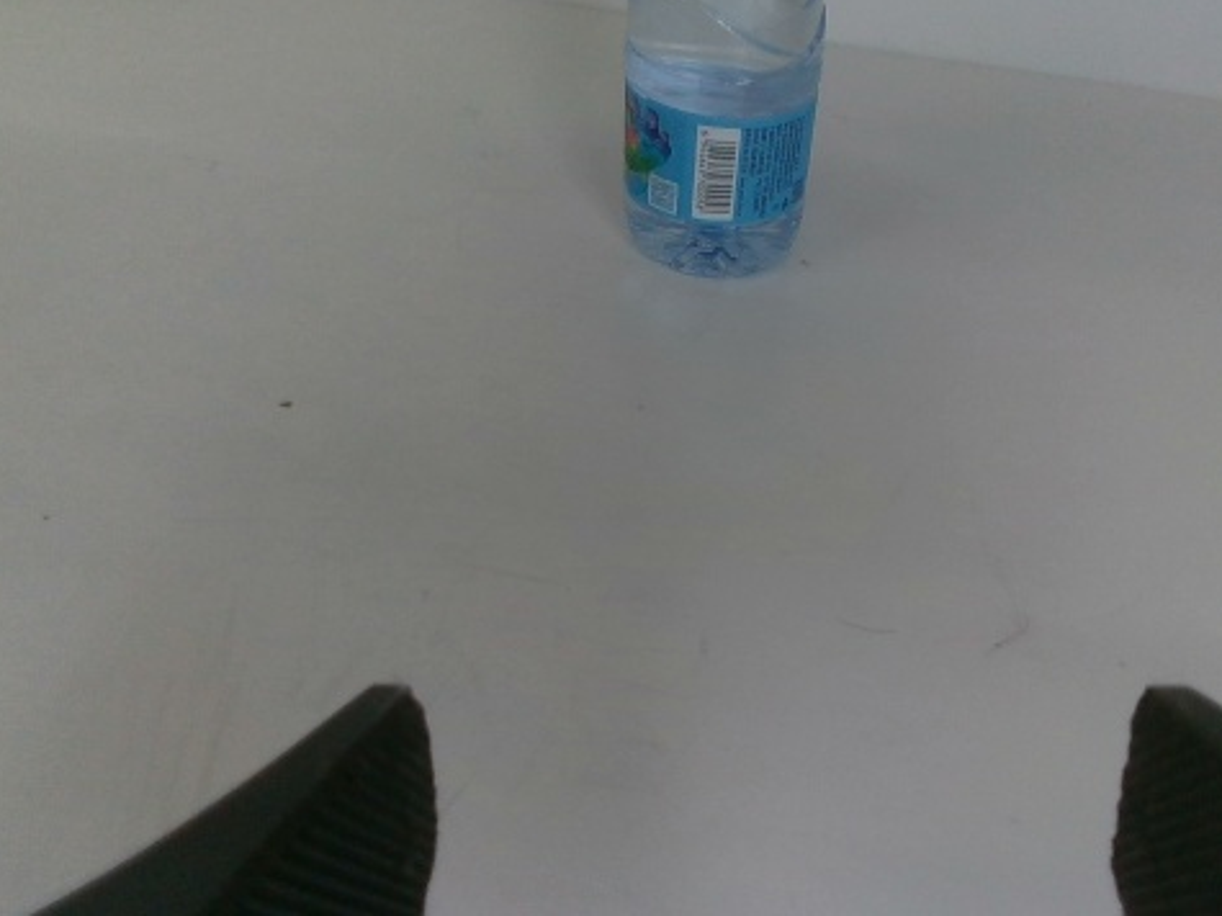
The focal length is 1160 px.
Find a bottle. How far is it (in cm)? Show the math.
Location: (726, 45)
Edges: (626, 133), (811, 133)
Size in the image = 811 − 626 = 185 px
Actual size ≈ 6.1 cm
Depth = focal length × actual size / size in the image = 1160 × 6.1 / 185 = 38.2 cm
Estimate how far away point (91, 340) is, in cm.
34.7
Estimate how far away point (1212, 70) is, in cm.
55.6
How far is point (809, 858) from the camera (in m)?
0.24
